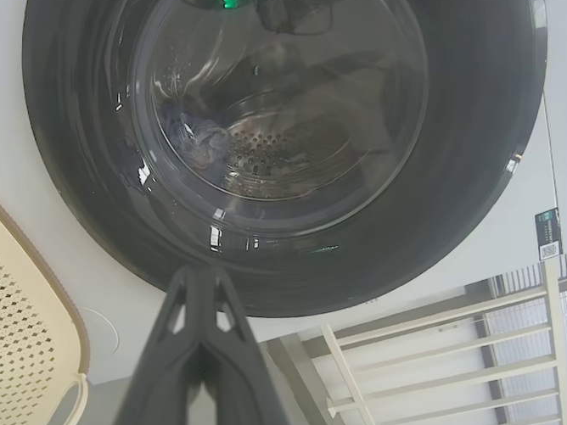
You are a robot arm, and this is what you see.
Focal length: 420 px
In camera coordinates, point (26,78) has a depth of 0.347 m.
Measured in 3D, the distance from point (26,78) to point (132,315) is 0.325 m.
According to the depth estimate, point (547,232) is 0.496 m from the camera.
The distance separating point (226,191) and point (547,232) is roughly 0.353 m.
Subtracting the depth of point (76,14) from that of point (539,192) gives 0.139 m.
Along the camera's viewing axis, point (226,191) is 0.466 m out.
